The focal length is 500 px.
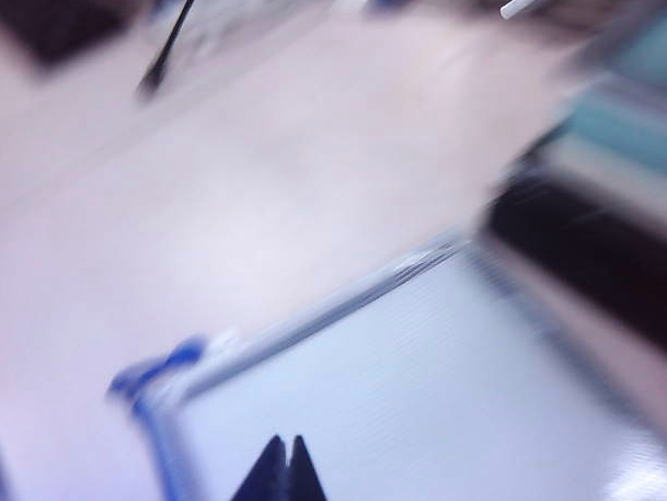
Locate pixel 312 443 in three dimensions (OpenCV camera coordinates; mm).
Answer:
(-11, 106, 277)

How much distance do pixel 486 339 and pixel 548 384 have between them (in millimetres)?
40

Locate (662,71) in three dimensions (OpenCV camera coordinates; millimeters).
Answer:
(177, -96, 267)

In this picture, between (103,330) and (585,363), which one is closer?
(585,363)

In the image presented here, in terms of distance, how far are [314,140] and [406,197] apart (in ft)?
0.354

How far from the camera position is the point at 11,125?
1.743 ft

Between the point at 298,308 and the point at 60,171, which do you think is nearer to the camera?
the point at 298,308

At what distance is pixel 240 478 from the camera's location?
273 mm

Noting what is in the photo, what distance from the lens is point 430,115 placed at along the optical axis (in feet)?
1.389

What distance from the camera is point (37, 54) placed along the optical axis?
60.0 cm

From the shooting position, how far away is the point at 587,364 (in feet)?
0.902

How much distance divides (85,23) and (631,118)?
615 millimetres

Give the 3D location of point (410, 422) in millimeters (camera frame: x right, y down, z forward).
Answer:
(42, 94, 274)

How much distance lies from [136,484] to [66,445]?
0.057 metres

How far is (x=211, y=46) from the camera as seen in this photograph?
557mm

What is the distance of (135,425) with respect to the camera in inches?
11.89

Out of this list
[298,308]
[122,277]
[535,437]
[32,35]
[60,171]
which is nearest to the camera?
[535,437]

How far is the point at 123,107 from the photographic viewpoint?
517 mm

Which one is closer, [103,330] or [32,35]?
[103,330]

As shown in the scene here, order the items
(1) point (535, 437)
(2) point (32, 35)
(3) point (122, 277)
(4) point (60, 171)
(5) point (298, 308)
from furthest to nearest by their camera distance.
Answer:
(2) point (32, 35), (4) point (60, 171), (3) point (122, 277), (5) point (298, 308), (1) point (535, 437)

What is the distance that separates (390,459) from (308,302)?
11.3 cm

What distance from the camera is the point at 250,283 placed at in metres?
0.351

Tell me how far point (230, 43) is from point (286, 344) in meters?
0.385
